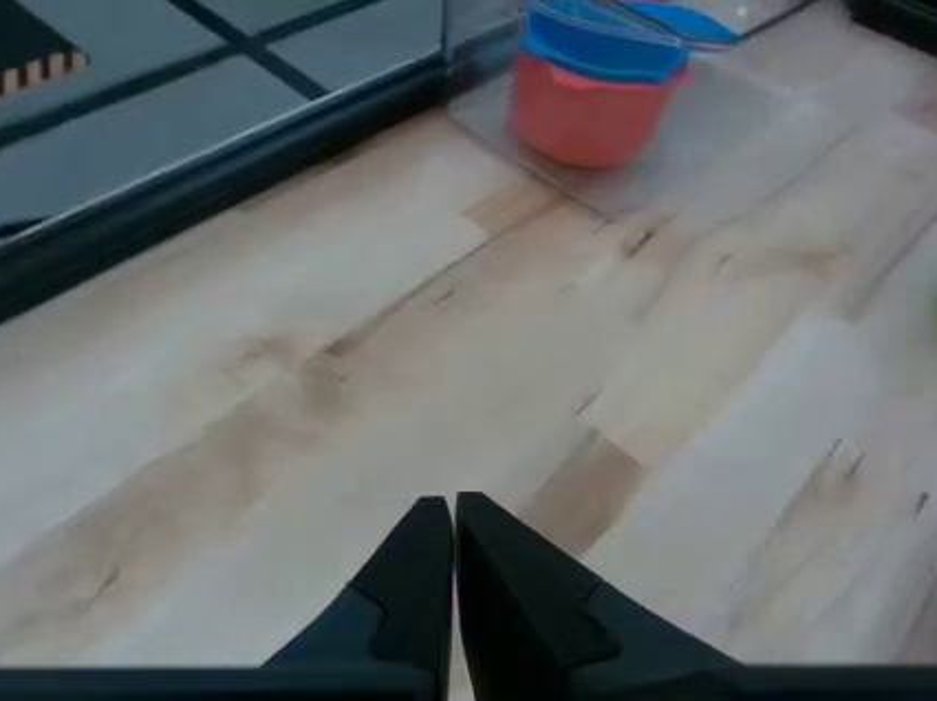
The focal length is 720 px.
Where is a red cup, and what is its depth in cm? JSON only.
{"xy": [585, 120], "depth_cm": 35.2}
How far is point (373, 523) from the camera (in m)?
0.25
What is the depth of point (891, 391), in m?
0.32
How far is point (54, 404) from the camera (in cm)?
27.2
